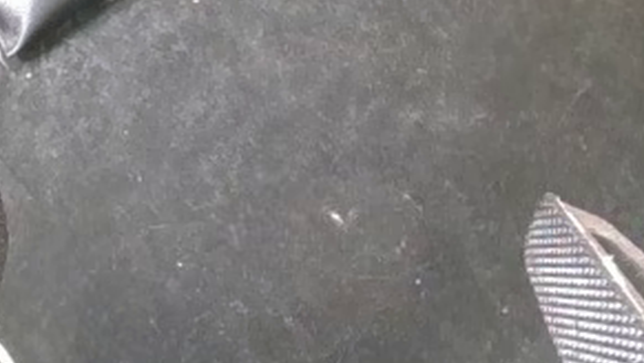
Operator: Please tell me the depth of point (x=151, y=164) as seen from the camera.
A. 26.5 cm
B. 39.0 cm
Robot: A.
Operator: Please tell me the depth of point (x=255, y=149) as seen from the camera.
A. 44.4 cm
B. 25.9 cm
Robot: B.
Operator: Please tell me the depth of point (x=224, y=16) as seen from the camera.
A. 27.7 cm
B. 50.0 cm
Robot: A.
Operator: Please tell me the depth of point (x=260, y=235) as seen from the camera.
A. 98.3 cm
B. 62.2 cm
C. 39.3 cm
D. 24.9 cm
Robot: D.
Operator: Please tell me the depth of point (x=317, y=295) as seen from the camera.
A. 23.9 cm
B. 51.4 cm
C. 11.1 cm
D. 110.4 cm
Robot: A.
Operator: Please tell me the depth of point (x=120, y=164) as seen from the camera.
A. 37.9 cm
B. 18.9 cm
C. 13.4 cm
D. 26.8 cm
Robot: D.
